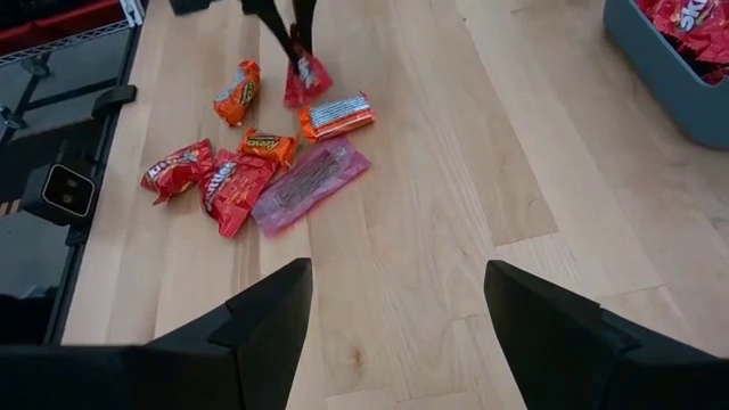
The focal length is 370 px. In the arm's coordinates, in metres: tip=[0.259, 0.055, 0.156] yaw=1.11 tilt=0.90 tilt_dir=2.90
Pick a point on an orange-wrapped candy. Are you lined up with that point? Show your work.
Orange-wrapped candy: pixel (234, 100)
Where the gripper would land if it went straight down: (446, 351)
Offset right in the picture ≈ -0.191 m
Offset up in the picture ≈ 0.247 m
Picture right, in the arm's axes = (cos(yaw), sin(yaw)) = (cos(1.11), sin(1.11)) = (0.445, 0.896)
Picture up, in the arm's axes = (-sin(yaw), cos(yaw)) = (-0.896, 0.445)
Move = offset right × picture right + offset up × picture up = -0.191 × (0.445, 0.896) + 0.247 × (-0.896, 0.445) = (-0.306, -0.061) m
New position = tip + move = (0.259, 0.055) + (-0.306, -0.061) = (-0.047, -0.006) m
Length of the move = √((-0.306)² + (-0.061)²) = 0.312 m
Lined up (within 0.02 m)? 0.312 ≥ 0.02, so no
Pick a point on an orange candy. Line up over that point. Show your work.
Orange candy: pixel (271, 147)
Where the gripper would land if it went straight down: (446, 351)
Offset right in the picture ≈ -0.140 m
Offset up in the picture ≈ 0.179 m
Picture right, in the arm's axes = (cos(yaw), sin(yaw)) = (cos(1.11), sin(1.11)) = (0.445, 0.896)
Picture up, in the arm's axes = (-sin(yaw), cos(yaw)) = (-0.896, 0.445)
Move = offset right × picture right + offset up × picture up = -0.140 × (0.445, 0.896) + 0.179 × (-0.896, 0.445) = (-0.223, -0.046) m
New position = tip + move = (0.259, 0.055) + (-0.223, -0.046) = (0.036, 0.009) m
Length of the move = √((-0.223)² + (-0.046)²) = 0.228 m
Already lined up (within 0.02 m)? 0.228 ≥ 0.02, so no
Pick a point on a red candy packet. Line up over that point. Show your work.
Red candy packet: pixel (180, 170)
Where the gripper would land if it went straight down: (446, 351)
Offset right in the picture ≈ -0.231 m
Offset up in the picture ≈ 0.164 m
Picture right, in the arm's axes = (cos(yaw), sin(yaw)) = (cos(1.11), sin(1.11)) = (0.445, 0.896)
Picture up, in the arm's axes = (-sin(yaw), cos(yaw)) = (-0.896, 0.445)
Move = offset right × picture right + offset up × picture up = -0.231 × (0.445, 0.896) + 0.164 × (-0.896, 0.445) = (-0.250, -0.134) m
New position = tip + move = (0.259, 0.055) + (-0.250, -0.134) = (0.009, -0.079) m
Length of the move = √((-0.250)² + (-0.134)²) = 0.284 m
Already lined up (within 0.02 m)? 0.284 ≥ 0.02, so no
